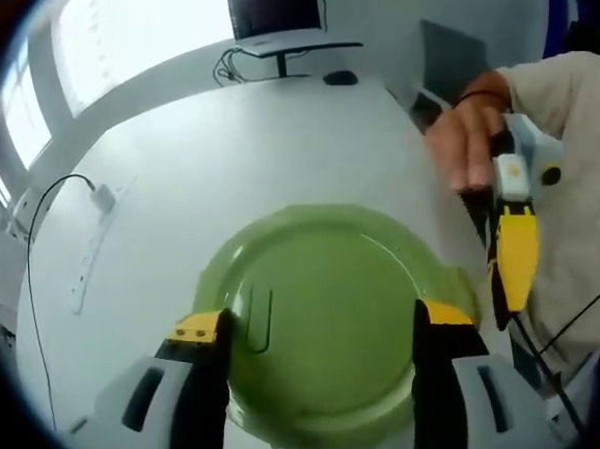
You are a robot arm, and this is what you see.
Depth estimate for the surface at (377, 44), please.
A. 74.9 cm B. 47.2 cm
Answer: A.
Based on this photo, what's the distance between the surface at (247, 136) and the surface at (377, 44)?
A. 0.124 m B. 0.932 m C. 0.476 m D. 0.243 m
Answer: B.
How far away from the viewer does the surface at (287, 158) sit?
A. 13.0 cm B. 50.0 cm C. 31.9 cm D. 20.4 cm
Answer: C.
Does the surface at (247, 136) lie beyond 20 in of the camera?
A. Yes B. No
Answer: B.
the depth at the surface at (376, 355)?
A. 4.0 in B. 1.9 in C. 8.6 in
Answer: A.
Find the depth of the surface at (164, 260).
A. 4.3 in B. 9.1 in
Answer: B.
